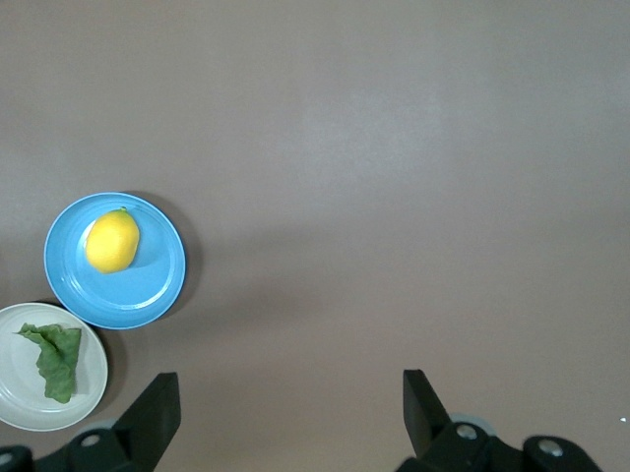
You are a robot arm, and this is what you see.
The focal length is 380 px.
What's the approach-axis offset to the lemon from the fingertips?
about 33.1 cm
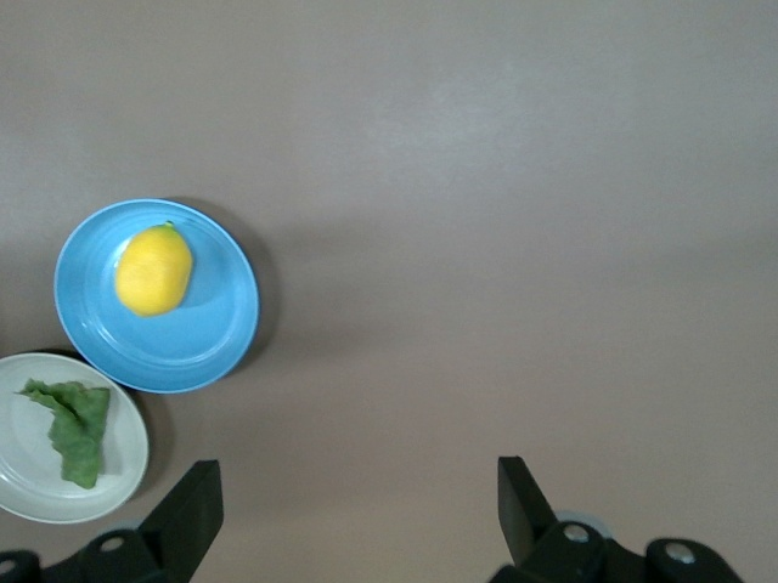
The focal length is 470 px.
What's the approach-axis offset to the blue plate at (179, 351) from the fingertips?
about 31.5 cm
